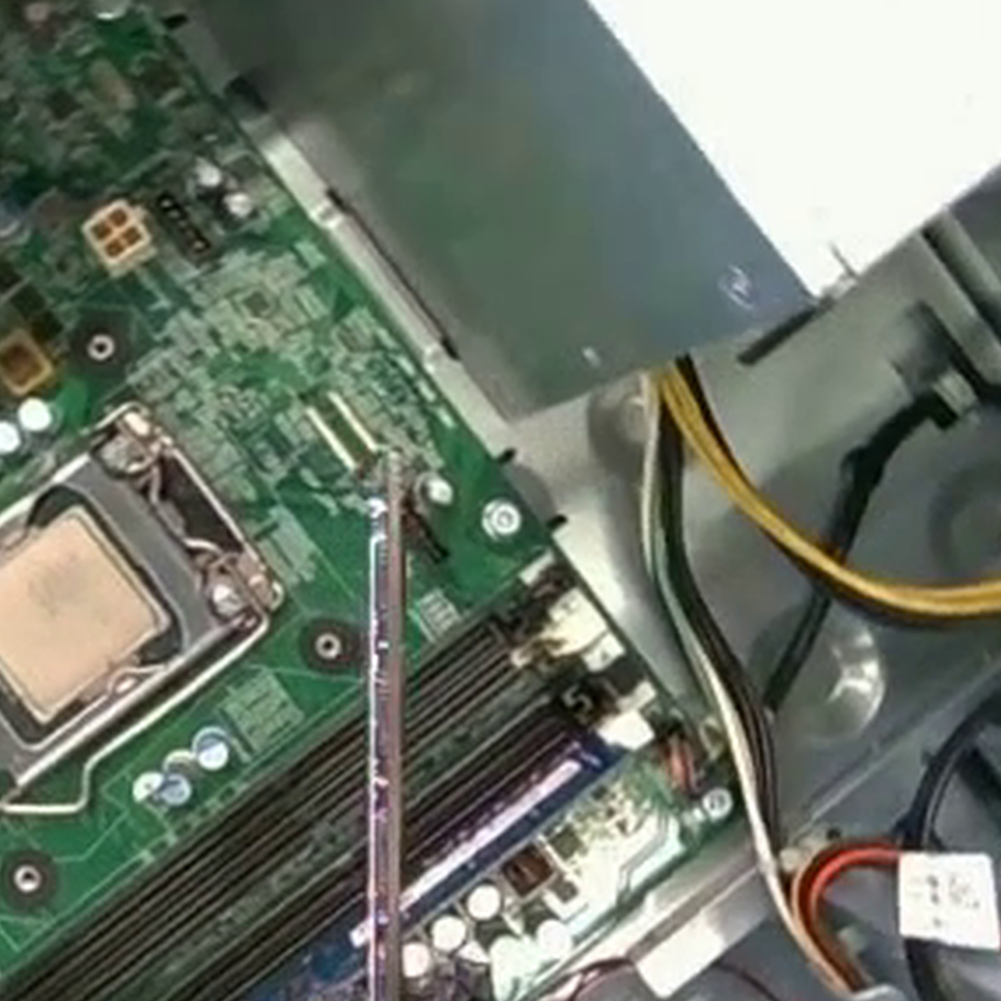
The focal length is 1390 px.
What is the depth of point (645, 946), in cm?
28.9
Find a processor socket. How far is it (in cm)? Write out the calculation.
Location: (117, 589)
Edges: (5, 517), (162, 713)
Apparent size = √((162 − 5)² + (713 − 517)²) = 251 px
Real size ≈ 4.9 cm
Distance = focal length × real size / apparent size = 1390 × 4.9 / 251 = 27.1 cm
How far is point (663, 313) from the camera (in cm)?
18.0
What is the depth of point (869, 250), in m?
0.142
